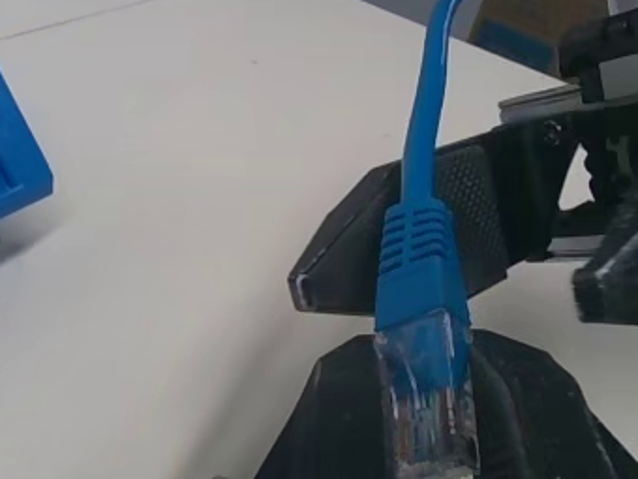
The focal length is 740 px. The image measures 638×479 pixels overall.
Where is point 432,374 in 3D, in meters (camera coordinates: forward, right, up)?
(0.088, 0.014, -0.016)

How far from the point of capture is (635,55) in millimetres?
145

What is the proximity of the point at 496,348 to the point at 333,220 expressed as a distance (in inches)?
1.89

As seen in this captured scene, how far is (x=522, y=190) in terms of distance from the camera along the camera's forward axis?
0.528 ft

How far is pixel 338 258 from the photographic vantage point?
0.122 meters

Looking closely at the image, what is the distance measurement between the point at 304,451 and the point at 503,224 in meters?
0.103

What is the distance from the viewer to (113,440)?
0.195 meters

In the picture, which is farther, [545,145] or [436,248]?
[545,145]

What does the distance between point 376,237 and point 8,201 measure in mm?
127

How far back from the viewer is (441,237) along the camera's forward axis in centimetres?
10.6

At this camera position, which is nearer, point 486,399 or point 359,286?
point 486,399

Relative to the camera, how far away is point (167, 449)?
196 mm

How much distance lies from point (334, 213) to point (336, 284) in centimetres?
1.5

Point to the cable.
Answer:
(426, 243)

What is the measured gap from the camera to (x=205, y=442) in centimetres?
20.1

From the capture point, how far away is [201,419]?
0.683 ft

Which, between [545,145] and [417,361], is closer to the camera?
[417,361]

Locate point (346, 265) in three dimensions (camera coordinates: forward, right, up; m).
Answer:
(0.123, 0.005, -0.004)
